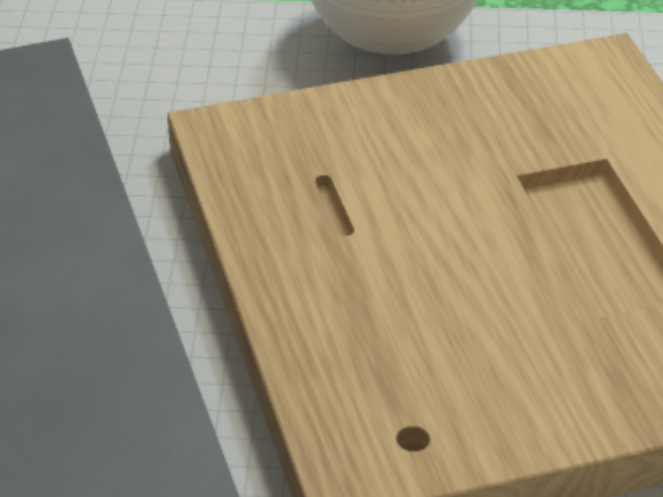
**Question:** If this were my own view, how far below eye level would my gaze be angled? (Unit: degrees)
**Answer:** 42°

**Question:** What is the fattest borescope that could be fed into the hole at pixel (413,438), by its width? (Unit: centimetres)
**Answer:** 0.8 centimeters

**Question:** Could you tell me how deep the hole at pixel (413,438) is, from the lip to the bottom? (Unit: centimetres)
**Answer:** 0.7 centimeters

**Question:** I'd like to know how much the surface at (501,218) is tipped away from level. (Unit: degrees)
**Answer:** 0°

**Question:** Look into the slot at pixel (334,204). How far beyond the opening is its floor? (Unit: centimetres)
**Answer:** 0.4 centimeters

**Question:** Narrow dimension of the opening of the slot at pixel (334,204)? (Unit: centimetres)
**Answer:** 0.5 centimeters

